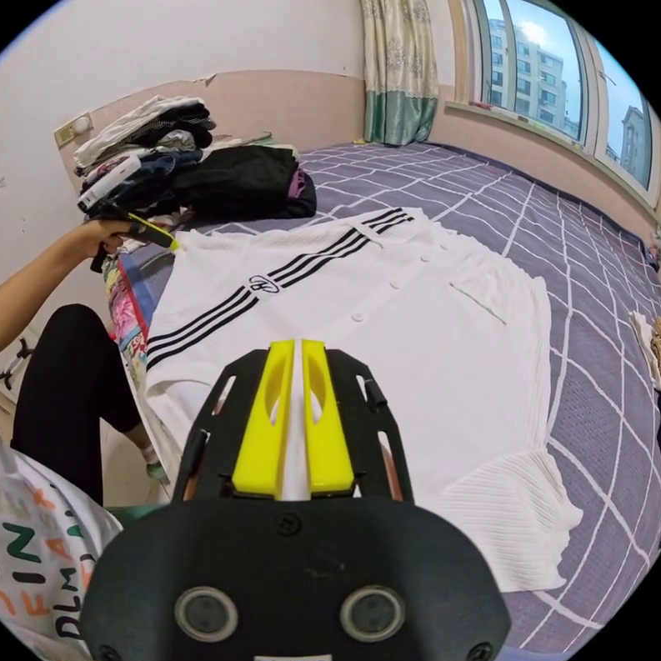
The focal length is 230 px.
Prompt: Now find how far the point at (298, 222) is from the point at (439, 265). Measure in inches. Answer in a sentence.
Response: Between the point at (439, 265) and the point at (298, 222), the distance is 13.4 inches.

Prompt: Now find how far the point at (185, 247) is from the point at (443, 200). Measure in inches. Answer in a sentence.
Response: Between the point at (443, 200) and the point at (185, 247), the distance is 31.1 inches.

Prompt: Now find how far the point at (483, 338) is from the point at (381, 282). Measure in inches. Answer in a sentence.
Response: Between the point at (381, 282) and the point at (483, 338), the distance is 7.5 inches.

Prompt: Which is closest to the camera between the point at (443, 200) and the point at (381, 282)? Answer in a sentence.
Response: The nearer to the camera, of the point at (443, 200) and the point at (381, 282), is the point at (381, 282).

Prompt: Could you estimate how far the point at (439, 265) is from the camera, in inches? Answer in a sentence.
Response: The camera sees the point at (439, 265) at a depth of 16.9 inches.

